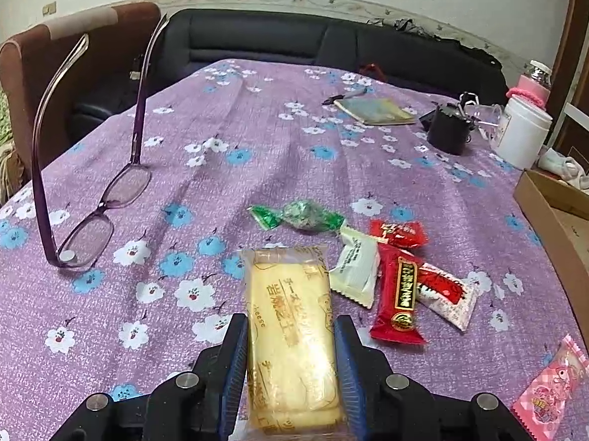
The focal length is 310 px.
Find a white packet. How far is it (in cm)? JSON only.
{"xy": [357, 268], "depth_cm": 18.3}
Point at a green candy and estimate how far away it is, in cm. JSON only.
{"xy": [302, 216], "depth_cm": 21.3}
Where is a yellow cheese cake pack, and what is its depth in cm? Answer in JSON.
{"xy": [290, 327], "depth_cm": 11.6}
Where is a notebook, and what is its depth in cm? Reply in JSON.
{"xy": [377, 111], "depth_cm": 41.9}
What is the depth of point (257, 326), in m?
0.117
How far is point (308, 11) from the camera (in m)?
1.265
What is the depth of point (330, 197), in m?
0.254
